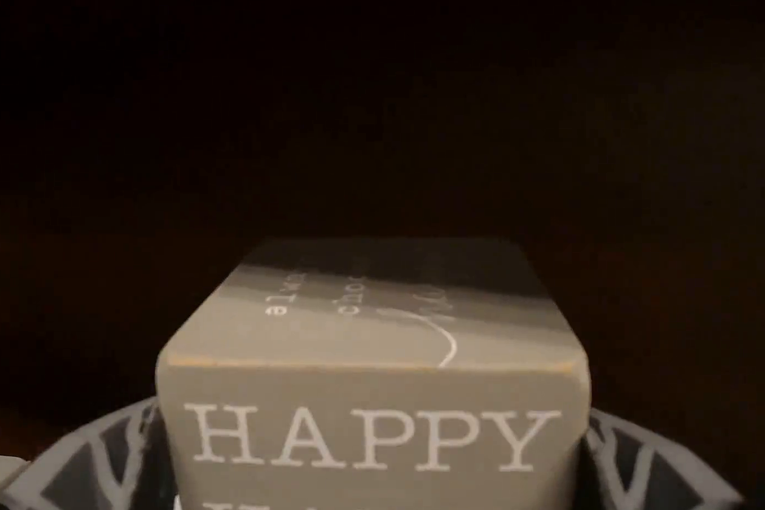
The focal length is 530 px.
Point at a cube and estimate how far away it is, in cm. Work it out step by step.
Location: (376, 403)
Endpoints: (170, 445), (578, 445)
Span in pixels = 578 − 170 = 408 px
Actual span ≈ 7.2 cm
Distance from the camera = focal length × actual span / span in pixels = 530 × 7.2 / 408 = 9.4 cm
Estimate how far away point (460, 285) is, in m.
0.118
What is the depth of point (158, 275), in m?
0.421
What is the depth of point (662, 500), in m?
0.075
